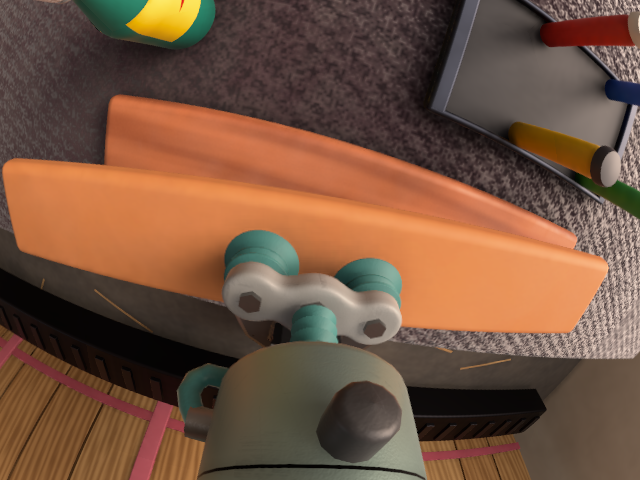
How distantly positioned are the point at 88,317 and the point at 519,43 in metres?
1.787

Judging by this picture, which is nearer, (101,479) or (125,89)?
(125,89)

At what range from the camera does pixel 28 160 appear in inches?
4.35

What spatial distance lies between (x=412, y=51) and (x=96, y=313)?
1709 millimetres

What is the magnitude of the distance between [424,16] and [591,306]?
44.5 centimetres

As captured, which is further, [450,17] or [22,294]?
[22,294]

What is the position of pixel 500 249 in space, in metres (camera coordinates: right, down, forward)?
(0.085, 0.004, 0.128)

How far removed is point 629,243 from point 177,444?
5.777 ft

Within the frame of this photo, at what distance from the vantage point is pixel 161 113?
7.89 inches

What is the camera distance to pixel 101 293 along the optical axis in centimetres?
128.1

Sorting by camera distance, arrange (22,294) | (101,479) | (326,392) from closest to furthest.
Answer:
(326,392)
(101,479)
(22,294)

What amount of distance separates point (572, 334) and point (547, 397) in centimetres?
239.5

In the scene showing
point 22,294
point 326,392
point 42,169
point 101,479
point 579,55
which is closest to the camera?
point 326,392

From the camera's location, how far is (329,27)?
0.625 ft

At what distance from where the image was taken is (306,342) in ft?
0.217

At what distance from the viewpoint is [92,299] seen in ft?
4.274

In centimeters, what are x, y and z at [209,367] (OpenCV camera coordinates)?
(-3.0, 3.4, 7.5)

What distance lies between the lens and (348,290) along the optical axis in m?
0.115

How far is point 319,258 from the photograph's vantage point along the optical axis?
0.423ft

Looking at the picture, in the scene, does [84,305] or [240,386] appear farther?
[84,305]

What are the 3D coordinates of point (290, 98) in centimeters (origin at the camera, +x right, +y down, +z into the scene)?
(-2.2, -10.7, 21.6)

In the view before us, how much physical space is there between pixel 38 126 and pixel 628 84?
579 mm

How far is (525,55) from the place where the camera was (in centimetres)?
18.3
